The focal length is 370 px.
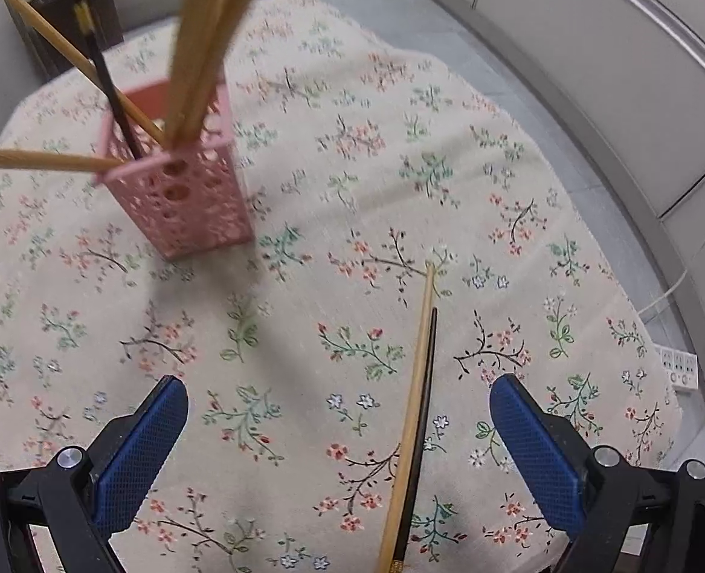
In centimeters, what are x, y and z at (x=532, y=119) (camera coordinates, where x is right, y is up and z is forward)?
(41.5, 37.8, 71.9)

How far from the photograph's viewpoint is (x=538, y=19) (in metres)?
0.60

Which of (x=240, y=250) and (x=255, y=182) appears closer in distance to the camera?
(x=240, y=250)

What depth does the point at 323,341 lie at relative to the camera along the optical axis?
0.733ft

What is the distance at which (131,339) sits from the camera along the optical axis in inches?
8.40

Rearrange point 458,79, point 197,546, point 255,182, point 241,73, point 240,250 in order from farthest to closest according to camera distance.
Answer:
point 458,79
point 241,73
point 255,182
point 240,250
point 197,546

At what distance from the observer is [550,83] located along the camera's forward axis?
68.3 centimetres

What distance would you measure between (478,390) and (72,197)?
1.163 ft

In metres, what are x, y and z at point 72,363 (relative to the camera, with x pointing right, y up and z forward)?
(-0.193, -0.055, 0.200)

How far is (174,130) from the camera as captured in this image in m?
0.14

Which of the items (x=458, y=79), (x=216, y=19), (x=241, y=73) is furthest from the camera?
(x=458, y=79)

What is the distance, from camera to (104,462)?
0.06 m

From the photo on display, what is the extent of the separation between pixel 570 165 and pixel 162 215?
30.75 inches

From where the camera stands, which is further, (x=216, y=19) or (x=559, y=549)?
(x=559, y=549)

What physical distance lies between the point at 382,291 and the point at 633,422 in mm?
221

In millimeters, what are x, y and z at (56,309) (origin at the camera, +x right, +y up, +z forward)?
(-221, -19, 214)

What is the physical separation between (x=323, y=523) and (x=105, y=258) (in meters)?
0.24

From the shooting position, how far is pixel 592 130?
624mm

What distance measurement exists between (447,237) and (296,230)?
107mm

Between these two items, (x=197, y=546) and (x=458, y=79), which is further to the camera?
(x=458, y=79)

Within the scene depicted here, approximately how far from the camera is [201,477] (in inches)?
7.31

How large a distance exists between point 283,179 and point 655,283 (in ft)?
2.43

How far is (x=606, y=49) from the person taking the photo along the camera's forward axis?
0.48 m
